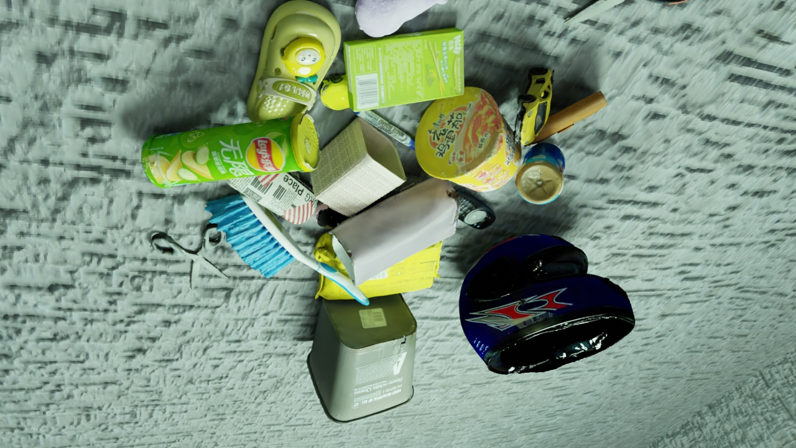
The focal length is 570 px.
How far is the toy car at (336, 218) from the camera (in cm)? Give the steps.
Opposite edges: (317, 206), (385, 198)
Real size across the line of sight ≈ 11.0 cm
Size in pixels = √((385 - 317)² + (206 - 198)²) = 68 px
Depth = focal length · real size / size in pixels = 570 · 11.0 / 68 = 92.2 cm
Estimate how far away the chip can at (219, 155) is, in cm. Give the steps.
Opposite edges: (141, 161), (318, 140)
Real size across the line of sight ≈ 22.5 cm
Size in pixels = √((318 - 141)² + (161 - 140)²) = 178 px
Depth = focal length · real size / size in pixels = 570 · 22.5 / 178 = 72.1 cm
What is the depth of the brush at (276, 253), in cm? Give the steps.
Opposite edges: (232, 194), (365, 305)
Real size across the line of sight ≈ 28.0 cm
Size in pixels = √((365 - 232)² + (305 - 194)²) = 173 px
Depth = focal length · real size / size in pixels = 570 · 28.0 / 173 = 92.3 cm
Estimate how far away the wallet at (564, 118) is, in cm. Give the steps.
Opposite edges: (522, 144), (606, 100)
Real size across the line of sight ≈ 14.4 cm
Size in pixels = √((606 - 522)² + (144 - 100)²) = 95 px
Depth = focal length · real size / size in pixels = 570 · 14.4 / 95 = 86.4 cm
